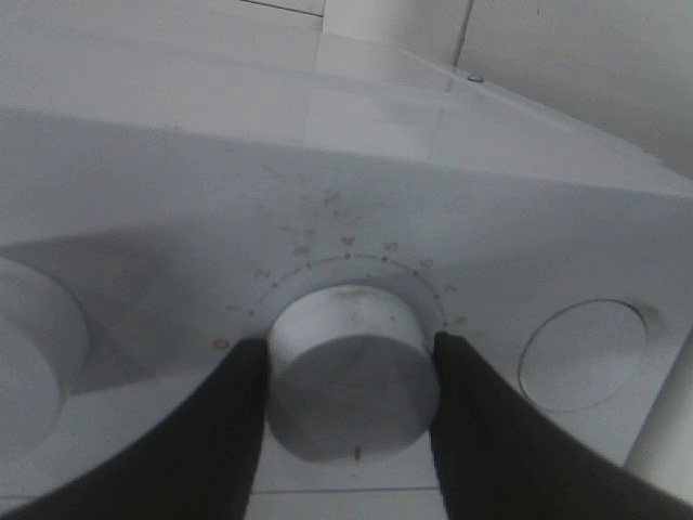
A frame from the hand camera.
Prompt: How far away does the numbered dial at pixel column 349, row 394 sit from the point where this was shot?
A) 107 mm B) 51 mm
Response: A

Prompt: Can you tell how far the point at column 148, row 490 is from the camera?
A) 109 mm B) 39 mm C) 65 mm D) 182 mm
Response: C

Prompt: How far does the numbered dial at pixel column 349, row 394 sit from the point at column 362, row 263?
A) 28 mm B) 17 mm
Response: A

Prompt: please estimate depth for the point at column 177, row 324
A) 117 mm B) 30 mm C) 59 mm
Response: A

